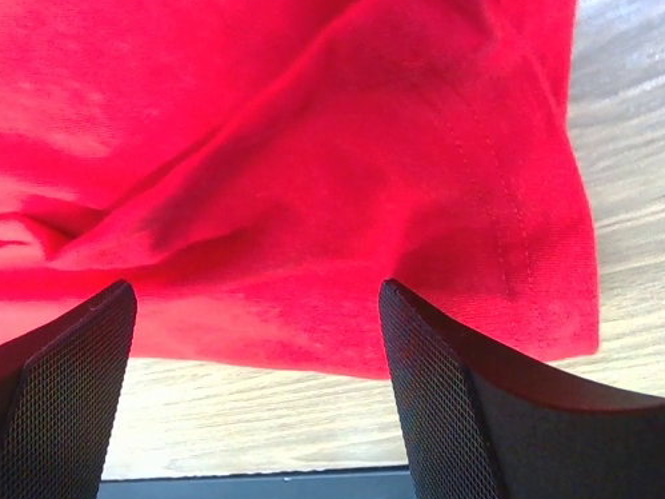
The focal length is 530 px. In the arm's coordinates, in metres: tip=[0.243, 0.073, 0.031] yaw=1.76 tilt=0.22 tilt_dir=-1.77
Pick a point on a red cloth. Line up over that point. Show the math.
Red cloth: at (252, 108)
Where the gripper would land: (263, 258)
Error right in the image ~ -0.003 m
Error up in the image ~ 0.049 m
Image right, in the arm's axes = (cos(yaw), sin(yaw)) = (cos(1.76), sin(1.76)) = (-0.188, 0.982)
Image up, in the arm's axes = (-sin(yaw), cos(yaw)) = (-0.982, -0.188)
Move = error right * image right + error up * image up = -0.003 * (-0.188, 0.982) + 0.049 * (-0.982, -0.188) = (-0.048, -0.012) m
Target = tip + move = (0.243, 0.073) + (-0.048, -0.012) = (0.195, 0.061) m
Distance to move = sqrt((-0.048)**2 + (-0.012)**2) = 0.049 m
Already lined up (within 0.02 m)? 0.049 >= 0.02, so no
